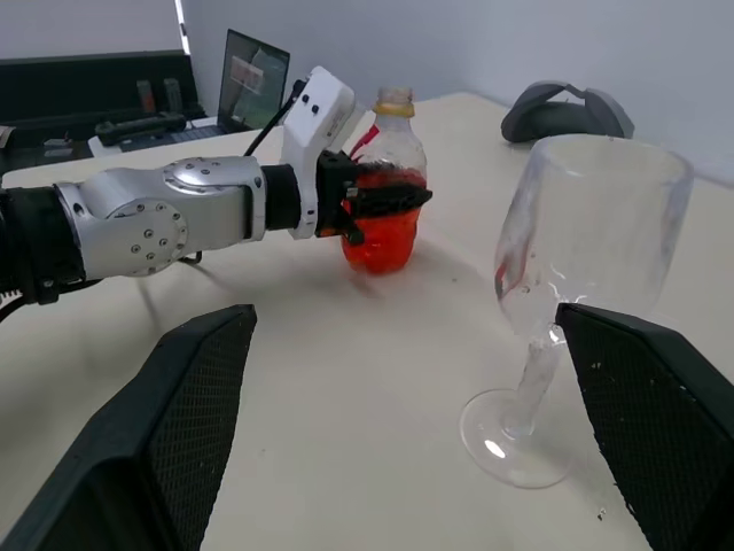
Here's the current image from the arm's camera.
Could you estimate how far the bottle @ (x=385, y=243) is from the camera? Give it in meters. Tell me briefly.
About 0.378 meters from the camera.
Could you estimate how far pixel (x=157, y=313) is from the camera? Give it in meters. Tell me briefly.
About 0.349 meters from the camera.
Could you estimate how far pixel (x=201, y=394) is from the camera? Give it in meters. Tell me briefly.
About 0.072 meters from the camera.
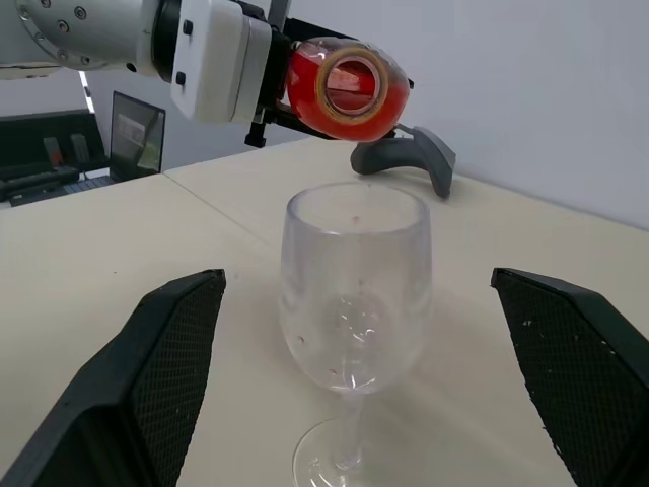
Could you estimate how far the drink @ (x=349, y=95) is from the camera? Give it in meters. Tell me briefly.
About 0.176 meters from the camera.
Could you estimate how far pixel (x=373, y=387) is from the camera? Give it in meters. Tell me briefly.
About 0.173 meters from the camera.
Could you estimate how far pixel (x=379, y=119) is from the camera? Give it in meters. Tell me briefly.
About 0.184 meters from the camera.
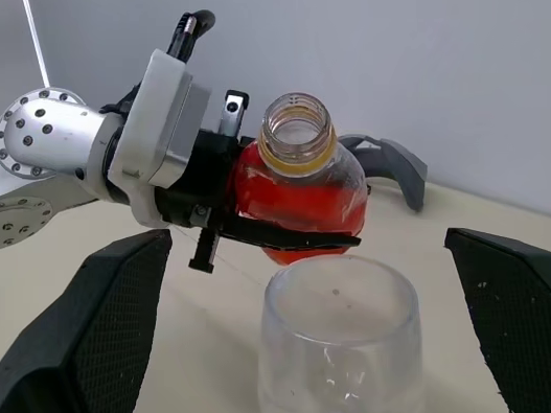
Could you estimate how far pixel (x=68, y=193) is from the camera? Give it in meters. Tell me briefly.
About 0.239 meters from the camera.
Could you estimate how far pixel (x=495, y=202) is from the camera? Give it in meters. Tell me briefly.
About 0.587 meters from the camera.
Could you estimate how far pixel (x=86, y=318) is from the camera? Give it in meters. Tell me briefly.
About 0.062 meters from the camera.
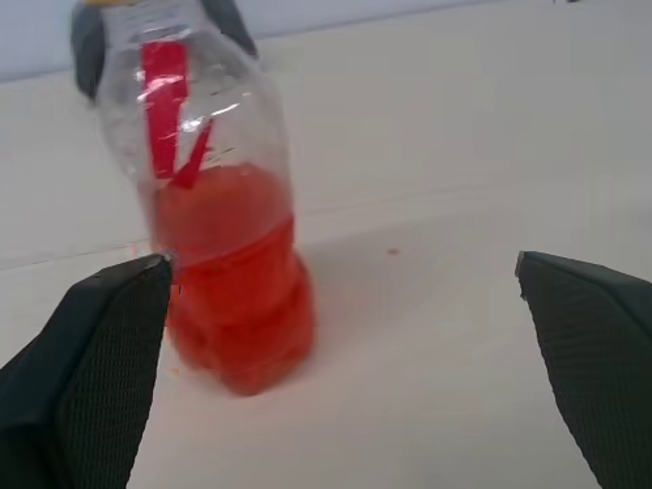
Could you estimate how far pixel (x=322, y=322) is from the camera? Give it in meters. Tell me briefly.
About 0.217 meters from the camera.
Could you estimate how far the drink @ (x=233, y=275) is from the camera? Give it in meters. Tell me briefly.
About 0.163 meters from the camera.
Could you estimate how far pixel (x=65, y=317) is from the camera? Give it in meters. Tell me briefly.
About 0.069 meters from the camera.
